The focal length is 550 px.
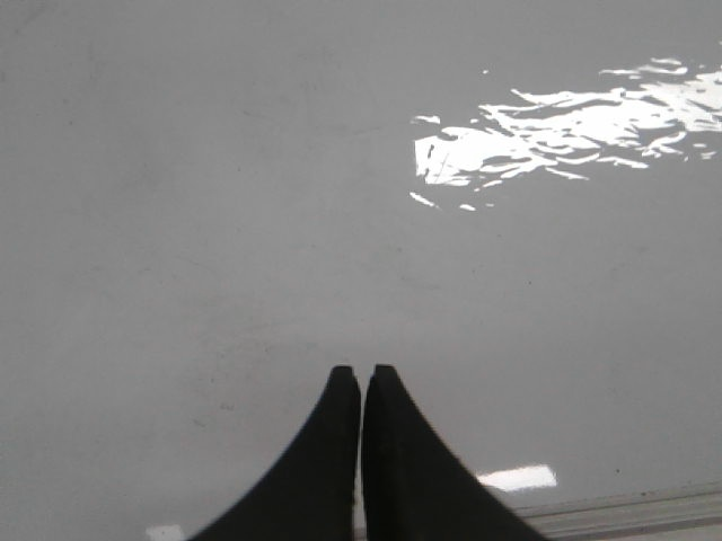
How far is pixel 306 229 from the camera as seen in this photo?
22.9cm

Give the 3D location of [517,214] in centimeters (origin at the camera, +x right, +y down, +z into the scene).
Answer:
(6.1, -1.3, 21.8)

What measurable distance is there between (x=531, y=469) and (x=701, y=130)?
0.470 feet

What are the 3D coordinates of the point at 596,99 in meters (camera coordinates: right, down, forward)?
(0.095, -0.060, 0.227)

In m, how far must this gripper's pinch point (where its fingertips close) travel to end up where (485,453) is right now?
0.097

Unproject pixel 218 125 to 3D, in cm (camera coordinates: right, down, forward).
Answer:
(-6.4, -5.5, 24.9)

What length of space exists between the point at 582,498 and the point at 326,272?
4.72 inches

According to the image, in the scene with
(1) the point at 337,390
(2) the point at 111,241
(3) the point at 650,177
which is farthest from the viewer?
(2) the point at 111,241

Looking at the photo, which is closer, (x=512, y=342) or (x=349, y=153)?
(x=512, y=342)

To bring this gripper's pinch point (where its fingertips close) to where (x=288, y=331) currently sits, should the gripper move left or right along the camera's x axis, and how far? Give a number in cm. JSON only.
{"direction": "left", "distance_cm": 2.8}

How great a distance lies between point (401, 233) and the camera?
223 mm

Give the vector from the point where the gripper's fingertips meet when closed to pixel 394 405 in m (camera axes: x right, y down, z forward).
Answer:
(0.006, -0.006, -0.022)

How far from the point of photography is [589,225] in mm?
212

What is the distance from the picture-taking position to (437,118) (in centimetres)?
23.5

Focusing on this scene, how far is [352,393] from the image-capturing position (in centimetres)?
9.8

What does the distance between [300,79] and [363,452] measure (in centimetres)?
19.0

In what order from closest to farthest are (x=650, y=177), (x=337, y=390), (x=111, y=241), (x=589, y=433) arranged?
(x=337, y=390)
(x=589, y=433)
(x=650, y=177)
(x=111, y=241)

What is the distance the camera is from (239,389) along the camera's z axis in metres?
0.215

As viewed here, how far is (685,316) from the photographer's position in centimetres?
19.7

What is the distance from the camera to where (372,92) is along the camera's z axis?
243 millimetres

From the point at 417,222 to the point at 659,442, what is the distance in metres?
0.113

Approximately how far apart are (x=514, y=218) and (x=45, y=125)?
0.215 metres

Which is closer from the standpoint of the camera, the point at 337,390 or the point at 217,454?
the point at 337,390

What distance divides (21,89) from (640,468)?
305mm

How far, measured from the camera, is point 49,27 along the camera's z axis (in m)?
0.276

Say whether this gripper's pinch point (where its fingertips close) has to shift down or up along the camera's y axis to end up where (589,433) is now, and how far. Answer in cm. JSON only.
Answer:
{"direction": "down", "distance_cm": 3.0}
